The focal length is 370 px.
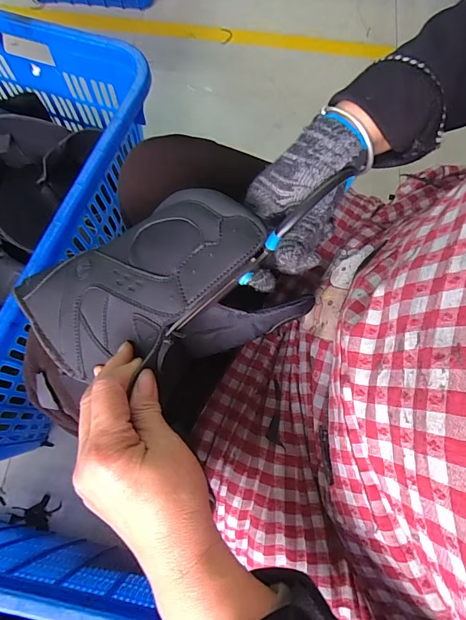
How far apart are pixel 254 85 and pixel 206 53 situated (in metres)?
0.18

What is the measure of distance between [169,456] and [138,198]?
274 mm

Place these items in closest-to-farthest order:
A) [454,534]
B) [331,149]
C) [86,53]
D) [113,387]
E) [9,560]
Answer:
1. [454,534]
2. [113,387]
3. [331,149]
4. [9,560]
5. [86,53]

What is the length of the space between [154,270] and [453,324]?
0.662ft

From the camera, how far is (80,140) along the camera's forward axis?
0.69m

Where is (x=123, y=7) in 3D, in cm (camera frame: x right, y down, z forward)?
(-35.3, -98.2, 119.2)

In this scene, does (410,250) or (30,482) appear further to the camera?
(30,482)

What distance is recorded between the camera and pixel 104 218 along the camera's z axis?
0.63 meters

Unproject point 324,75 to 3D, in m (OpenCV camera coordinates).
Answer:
(0.286, -0.732, 1.146)

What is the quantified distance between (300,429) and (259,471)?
0.164 feet

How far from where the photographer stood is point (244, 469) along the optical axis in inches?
12.63

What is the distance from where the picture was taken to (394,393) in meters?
0.18

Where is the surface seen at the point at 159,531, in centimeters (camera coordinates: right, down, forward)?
(-4.2, 12.6, 21.0)

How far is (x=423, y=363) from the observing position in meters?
0.17

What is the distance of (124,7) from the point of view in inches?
46.98

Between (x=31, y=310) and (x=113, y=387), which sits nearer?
(x=113, y=387)

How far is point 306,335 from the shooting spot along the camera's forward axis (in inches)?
13.72

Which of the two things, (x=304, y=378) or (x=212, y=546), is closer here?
(x=212, y=546)

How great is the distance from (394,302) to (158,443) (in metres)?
0.16

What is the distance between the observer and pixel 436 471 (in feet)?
0.48

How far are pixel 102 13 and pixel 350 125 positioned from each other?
1301 millimetres

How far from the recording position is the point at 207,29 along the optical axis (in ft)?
3.85

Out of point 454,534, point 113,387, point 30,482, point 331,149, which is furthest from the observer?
point 30,482
